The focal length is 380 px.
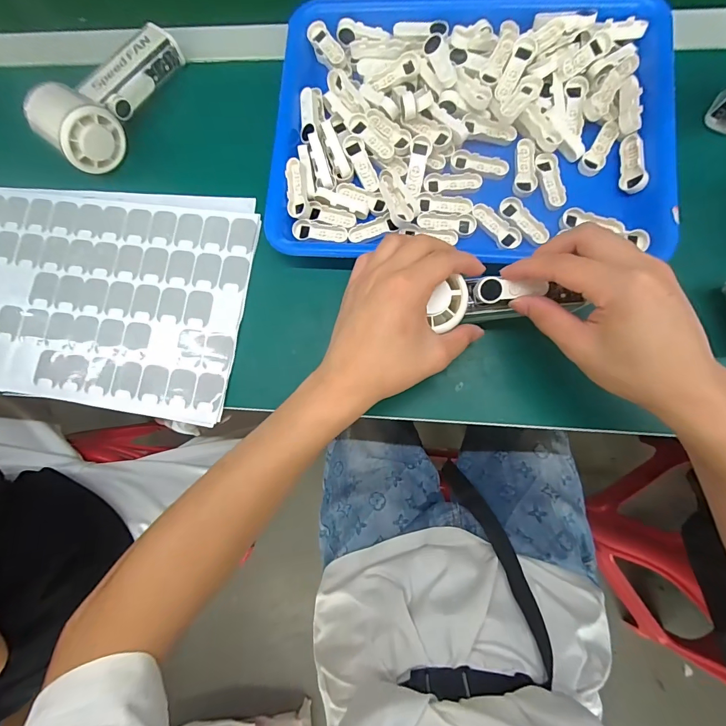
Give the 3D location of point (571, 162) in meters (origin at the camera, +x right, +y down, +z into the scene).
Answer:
(0.183, -0.175, 0.329)

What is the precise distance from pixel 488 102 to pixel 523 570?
47.5cm

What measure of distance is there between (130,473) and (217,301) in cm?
38.7

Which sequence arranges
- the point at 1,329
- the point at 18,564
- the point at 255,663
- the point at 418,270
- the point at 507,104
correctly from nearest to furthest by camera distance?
the point at 418,270 → the point at 507,104 → the point at 1,329 → the point at 18,564 → the point at 255,663

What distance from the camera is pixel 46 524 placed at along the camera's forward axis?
456 mm

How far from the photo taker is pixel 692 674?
865 mm

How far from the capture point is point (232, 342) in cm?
33.9

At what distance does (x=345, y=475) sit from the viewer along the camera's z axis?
502mm

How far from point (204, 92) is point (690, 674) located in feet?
4.758

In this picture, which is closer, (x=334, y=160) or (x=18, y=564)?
(x=334, y=160)

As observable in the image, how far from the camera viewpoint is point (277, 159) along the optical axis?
0.329 metres

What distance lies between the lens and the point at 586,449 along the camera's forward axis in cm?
91.2

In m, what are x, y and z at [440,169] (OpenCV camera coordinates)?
(0.070, -0.174, 0.338)

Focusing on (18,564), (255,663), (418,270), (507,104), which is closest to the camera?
(418,270)

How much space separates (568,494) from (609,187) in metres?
0.355

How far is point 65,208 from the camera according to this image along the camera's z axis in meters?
0.371

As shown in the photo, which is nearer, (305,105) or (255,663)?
(305,105)

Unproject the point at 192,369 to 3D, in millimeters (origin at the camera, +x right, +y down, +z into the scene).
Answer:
(-153, 6, 337)

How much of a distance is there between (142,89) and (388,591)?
0.569 meters

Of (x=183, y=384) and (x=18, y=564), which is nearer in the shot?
(x=183, y=384)

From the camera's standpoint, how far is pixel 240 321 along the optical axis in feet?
1.124

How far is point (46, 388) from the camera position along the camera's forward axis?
1.135 ft

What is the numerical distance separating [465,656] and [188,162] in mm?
602
